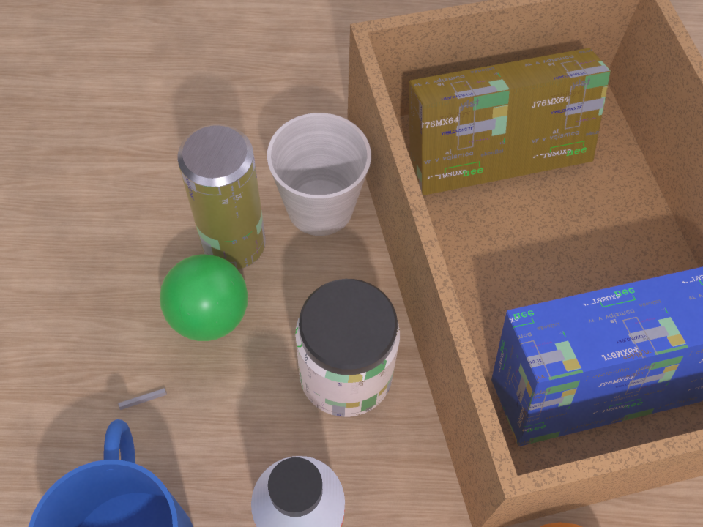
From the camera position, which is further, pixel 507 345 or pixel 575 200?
pixel 575 200

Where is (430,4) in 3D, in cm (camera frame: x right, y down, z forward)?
(7.9, -25.9, 83.2)

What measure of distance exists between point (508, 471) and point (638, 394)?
0.15 meters

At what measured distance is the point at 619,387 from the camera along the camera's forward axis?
22.58 inches

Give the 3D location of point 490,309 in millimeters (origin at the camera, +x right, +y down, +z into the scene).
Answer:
(112, 38, 674)

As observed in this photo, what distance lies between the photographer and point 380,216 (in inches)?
27.61

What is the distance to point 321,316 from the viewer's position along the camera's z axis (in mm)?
560

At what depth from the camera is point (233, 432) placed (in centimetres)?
62.5

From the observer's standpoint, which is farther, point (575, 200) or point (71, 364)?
point (575, 200)

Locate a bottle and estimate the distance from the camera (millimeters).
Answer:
(298,495), 453 millimeters

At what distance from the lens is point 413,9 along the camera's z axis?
0.83 meters

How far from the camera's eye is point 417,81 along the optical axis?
26.36 inches

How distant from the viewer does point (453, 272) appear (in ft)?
2.26

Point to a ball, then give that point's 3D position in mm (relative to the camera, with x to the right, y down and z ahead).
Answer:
(203, 297), at (-108, 25, 607)

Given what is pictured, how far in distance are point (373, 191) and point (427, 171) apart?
4.9 centimetres

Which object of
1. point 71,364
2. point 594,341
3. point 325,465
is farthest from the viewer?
point 71,364

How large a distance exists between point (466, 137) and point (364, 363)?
0.23 meters

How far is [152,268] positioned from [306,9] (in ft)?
1.03

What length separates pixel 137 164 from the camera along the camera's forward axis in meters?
0.73
